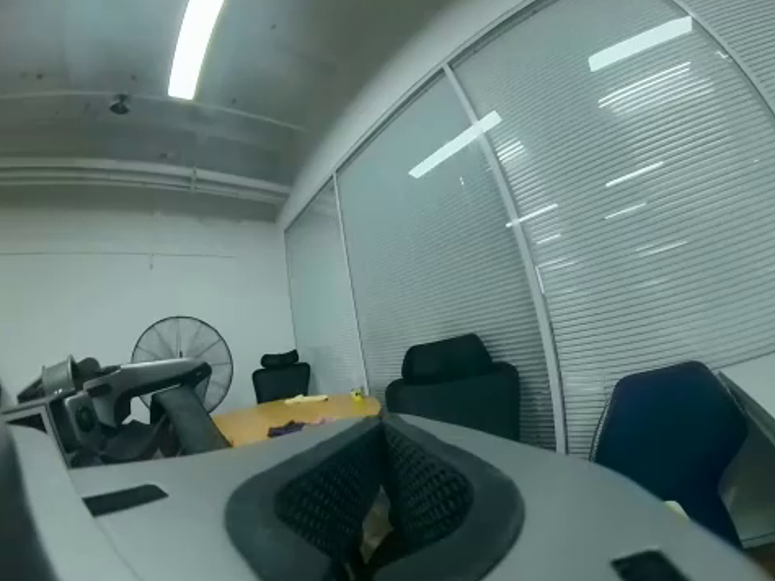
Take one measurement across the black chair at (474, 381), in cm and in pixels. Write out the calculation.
True size ~ 45.7 cm
Edges: (401, 365), (519, 392)
Apparent size = sqrt((519 - 401)**2 + (392 - 365)**2) = 121 px
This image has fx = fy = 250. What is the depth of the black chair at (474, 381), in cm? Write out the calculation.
Depth = focal length * true size / apparent size = 250 * 45.7 / 121 = 94.4 cm
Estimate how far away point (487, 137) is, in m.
0.934
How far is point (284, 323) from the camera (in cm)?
228.4
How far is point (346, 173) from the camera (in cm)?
166.9
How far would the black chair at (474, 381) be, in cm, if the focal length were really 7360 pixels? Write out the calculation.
Depth = focal length * true size / apparent size = 7360 * 45.7 / 121 = 2779.8 cm
